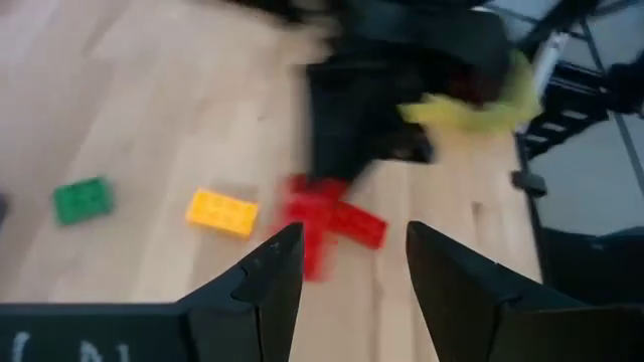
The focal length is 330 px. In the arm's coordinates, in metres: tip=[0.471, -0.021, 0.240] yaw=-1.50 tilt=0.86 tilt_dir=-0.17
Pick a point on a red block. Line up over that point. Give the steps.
Red block: at (356, 224)
Where the gripper would land: (270, 314)
Offset right in the image ≈ 0.084 m
Offset up in the image ≈ 0.092 m
Image right, in the arm's axes = (cos(yaw), sin(yaw)) = (cos(-1.50), sin(-1.50)) = (0.071, -0.997)
Image up, in the arm's axes = (-sin(yaw), cos(yaw)) = (0.997, 0.071)
Move = offset right × image right + offset up × image up = 0.084 × (0.071, -0.997) + 0.092 × (0.997, 0.071) = (0.098, -0.077) m
Goal = tip + move = (0.471, -0.021) + (0.098, -0.077) = (0.569, -0.098) m
Length of the move = √(0.098² + (-0.077)²) = 0.125 m
Already lined up (within 0.02 m)? 0.125 ≥ 0.02, so no
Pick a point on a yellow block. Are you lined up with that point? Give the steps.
Yellow block: at (217, 211)
Where the gripper would land: (270, 314)
Offset right in the image ≈ -0.063 m
Offset up in the image ≈ 0.092 m
Image right, in the arm's axes = (cos(yaw), sin(yaw)) = (cos(-1.50), sin(-1.50)) = (0.071, -0.997)
Image up, in the arm's axes = (-sin(yaw), cos(yaw)) = (0.997, 0.071)
Move = offset right × image right + offset up × image up = -0.063 × (0.071, -0.997) + 0.092 × (0.997, 0.071) = (0.087, 0.069) m
Goal = tip + move = (0.471, -0.021) + (0.087, 0.069) = (0.558, 0.048) m
Length of the move = √(0.087² + 0.069²) = 0.111 m
Lined up (within 0.02 m)? 0.111 ≥ 0.02, so no
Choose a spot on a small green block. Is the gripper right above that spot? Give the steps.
Small green block: at (84, 200)
Where the gripper would land: (270, 314)
Offset right in the image ≈ -0.183 m
Offset up in the image ≈ 0.091 m
Image right, in the arm's axes = (cos(yaw), sin(yaw)) = (cos(-1.50), sin(-1.50)) = (0.071, -0.997)
Image up, in the arm's axes = (-sin(yaw), cos(yaw)) = (0.997, 0.071)
Move = offset right × image right + offset up × image up = -0.183 × (0.071, -0.997) + 0.091 × (0.997, 0.071) = (0.078, 0.189) m
Goal = tip + move = (0.471, -0.021) + (0.078, 0.189) = (0.549, 0.168) m
Length of the move = √(0.078² + 0.189²) = 0.204 m
Lined up (within 0.02 m)? 0.204 ≥ 0.02, so no
